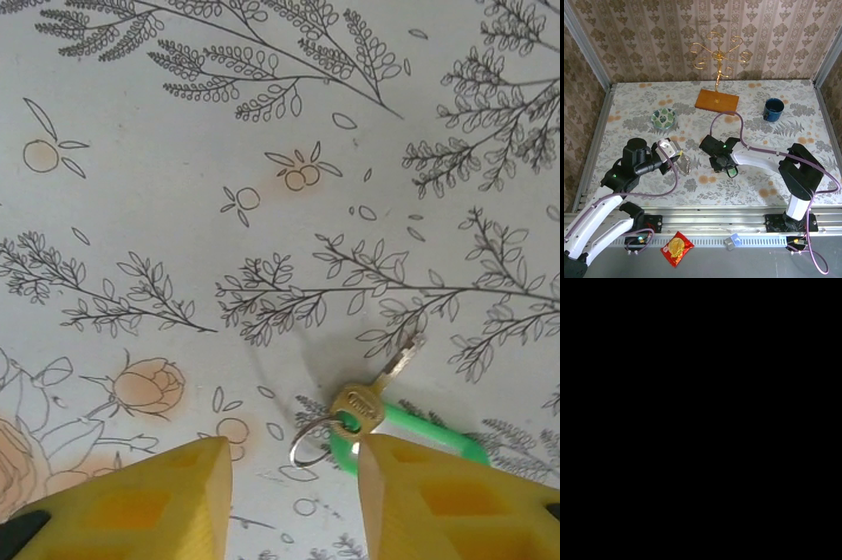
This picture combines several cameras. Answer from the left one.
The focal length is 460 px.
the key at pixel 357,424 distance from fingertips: 36 millimetres
